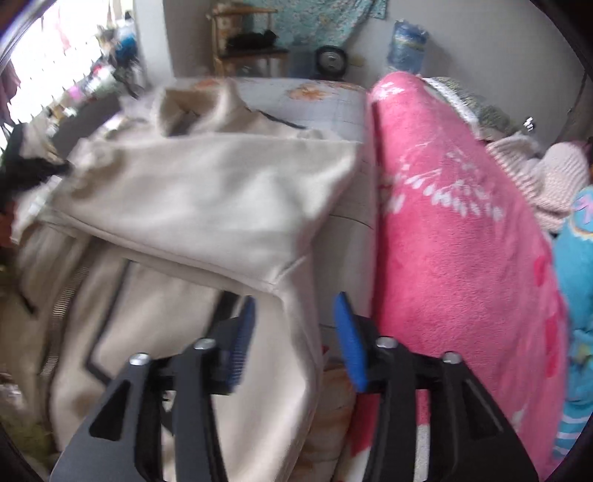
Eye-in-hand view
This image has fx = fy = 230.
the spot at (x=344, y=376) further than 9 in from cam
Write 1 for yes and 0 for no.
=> 0
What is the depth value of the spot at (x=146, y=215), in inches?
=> 7.7 in
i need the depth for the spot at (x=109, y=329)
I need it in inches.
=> 5.8 in
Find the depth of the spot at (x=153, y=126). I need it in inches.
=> 12.2 in
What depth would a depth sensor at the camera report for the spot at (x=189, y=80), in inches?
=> 18.7 in
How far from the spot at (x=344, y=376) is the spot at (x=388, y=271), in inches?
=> 4.0 in
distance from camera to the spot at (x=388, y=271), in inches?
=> 7.5 in
